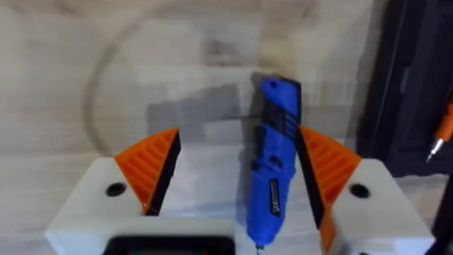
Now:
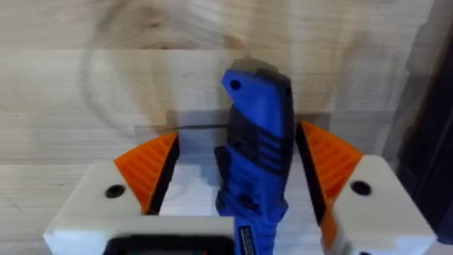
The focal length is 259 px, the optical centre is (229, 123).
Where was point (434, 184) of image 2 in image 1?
[378, 143]
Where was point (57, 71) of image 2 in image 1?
[149, 81]
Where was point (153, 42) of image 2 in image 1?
[214, 62]
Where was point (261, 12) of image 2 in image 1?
[278, 46]
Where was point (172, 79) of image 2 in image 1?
[224, 86]
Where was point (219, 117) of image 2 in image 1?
[252, 111]
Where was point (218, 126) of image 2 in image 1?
[250, 117]
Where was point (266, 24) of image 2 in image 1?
[281, 53]
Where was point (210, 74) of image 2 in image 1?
[248, 82]
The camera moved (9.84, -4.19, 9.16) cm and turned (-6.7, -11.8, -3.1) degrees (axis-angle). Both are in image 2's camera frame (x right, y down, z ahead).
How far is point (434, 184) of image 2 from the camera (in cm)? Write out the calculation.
Match in image 1: (378, 143)
Lens distortion: small
Corrected for the turn = (378, 143) rotated by (6.7, 11.8, 3.1) degrees = (458, 124)
Shift in y = 124 - 184 = -60 px
Pixels from centre = 124 - 123 = 1 px
Depth = (focal length * move down - pixels from centre * move ahead) / shift = (259 * (-4.19) - 1 * 9.16) / (-60) = (-1085.21 - 9.16) / (-60) = -1094.37 / (-60) = 18.2 cm
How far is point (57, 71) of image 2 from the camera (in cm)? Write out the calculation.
Match in image 1: (149, 81)
Lens distortion: small
Corrected for the turn = (149, 81) rotated by (6.7, 11.8, 3.1) degrees = (207, 49)
Shift in x = 207 - 57 = 150 px
Pixels from centre = 207 - 229 = -22 px
Depth = (focal length * move right - pixels from centre * move ahead) / shift = (259 * 9.84 - (-22) * 9.16) / 150 = (2548.56 - (-201.52)) / 150 = 2750.08 / 150 = 18.3 cm
